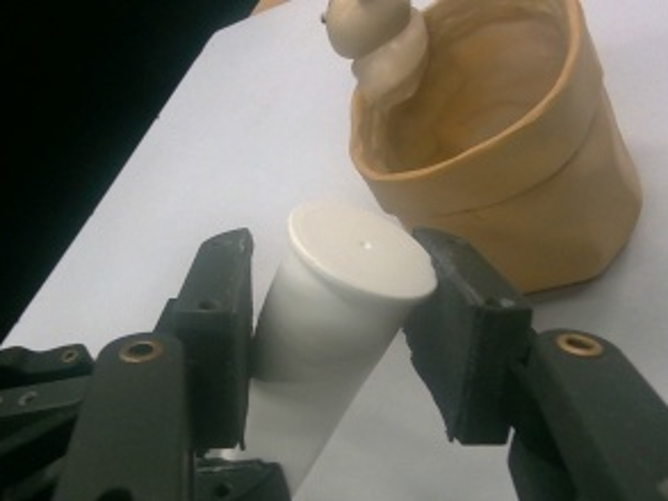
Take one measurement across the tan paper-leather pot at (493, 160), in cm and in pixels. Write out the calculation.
True size ≈ 6.4 cm
Opposite edges: (369, 188), (609, 107)
Size in pixels = √((609 - 369)² + (188 - 107)²) = 253 px
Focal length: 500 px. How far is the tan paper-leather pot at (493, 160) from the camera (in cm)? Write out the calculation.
Depth = focal length · true size / size in pixels = 500 · 6.4 / 253 = 12.6 cm
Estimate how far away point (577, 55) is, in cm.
11.2
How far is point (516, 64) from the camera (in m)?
0.17
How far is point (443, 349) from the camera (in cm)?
8.6
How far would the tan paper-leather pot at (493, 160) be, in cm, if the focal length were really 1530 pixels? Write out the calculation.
Depth = focal length · true size / size in pixels = 1530 · 6.4 / 253 = 38.7 cm
